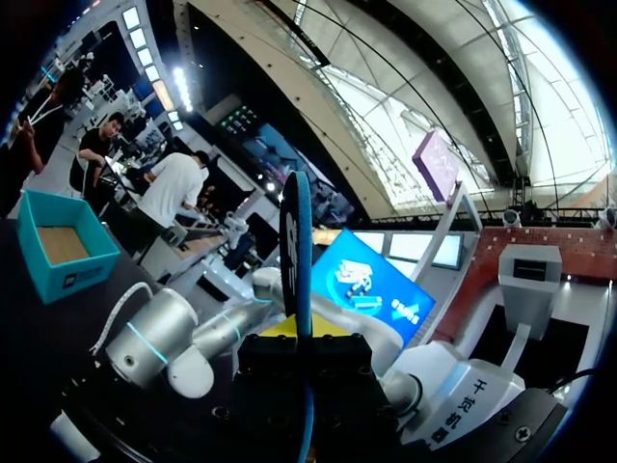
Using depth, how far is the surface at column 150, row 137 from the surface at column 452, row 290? around 22.5 feet
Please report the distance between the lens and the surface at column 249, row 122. around 17.8 feet
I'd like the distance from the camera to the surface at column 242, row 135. around 17.8 feet
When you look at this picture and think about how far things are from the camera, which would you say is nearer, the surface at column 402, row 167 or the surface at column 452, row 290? the surface at column 452, row 290
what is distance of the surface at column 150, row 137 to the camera around 11.9 feet
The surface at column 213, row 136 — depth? around 17.1 feet
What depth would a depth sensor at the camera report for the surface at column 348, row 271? around 5.1 feet
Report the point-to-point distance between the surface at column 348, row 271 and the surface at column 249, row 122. around 18.9 feet
